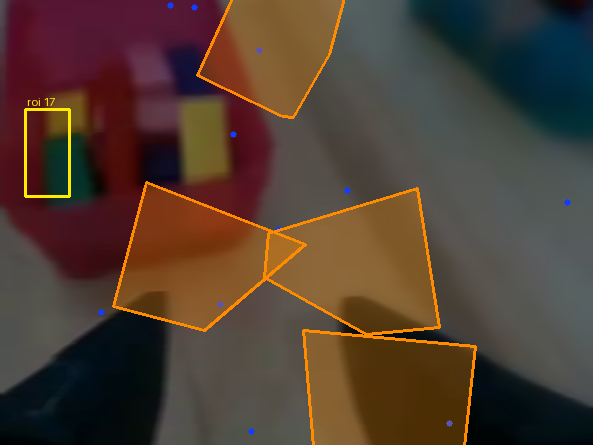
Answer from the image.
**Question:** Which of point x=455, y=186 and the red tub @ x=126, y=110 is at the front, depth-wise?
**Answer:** the red tub @ x=126, y=110

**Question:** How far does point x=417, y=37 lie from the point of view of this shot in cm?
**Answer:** around 40.6 centimeters

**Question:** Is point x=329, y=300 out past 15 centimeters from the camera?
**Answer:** yes

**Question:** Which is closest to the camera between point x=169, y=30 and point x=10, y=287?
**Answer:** point x=10, y=287

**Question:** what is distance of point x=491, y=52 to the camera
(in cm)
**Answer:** around 36.1 centimeters

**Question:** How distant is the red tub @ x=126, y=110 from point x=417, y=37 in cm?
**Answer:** around 23.3 centimeters

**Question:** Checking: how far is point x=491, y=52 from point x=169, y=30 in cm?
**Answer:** around 20.8 centimeters

